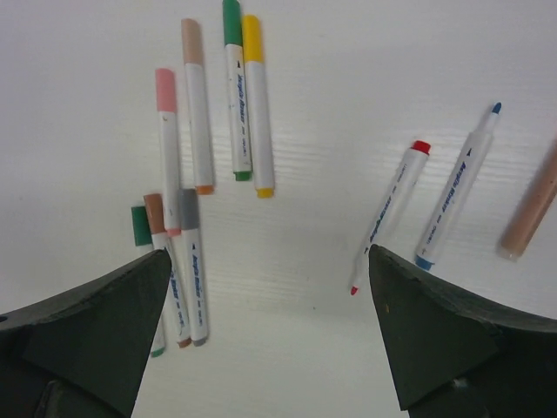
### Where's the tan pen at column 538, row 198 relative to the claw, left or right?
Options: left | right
right

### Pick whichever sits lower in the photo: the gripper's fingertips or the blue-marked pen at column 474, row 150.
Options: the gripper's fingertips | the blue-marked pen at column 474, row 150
the gripper's fingertips

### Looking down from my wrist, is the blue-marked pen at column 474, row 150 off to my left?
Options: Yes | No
No

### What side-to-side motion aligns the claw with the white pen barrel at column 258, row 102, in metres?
Left: 0.009 m.

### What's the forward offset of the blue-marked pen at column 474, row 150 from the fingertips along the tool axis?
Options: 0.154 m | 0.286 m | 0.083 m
0.083 m

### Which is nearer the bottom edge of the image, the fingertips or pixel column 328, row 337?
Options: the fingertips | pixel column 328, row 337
pixel column 328, row 337

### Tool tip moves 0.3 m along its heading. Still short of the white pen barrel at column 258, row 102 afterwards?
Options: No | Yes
No

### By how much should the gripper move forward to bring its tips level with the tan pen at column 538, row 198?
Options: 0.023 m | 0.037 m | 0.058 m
0.058 m

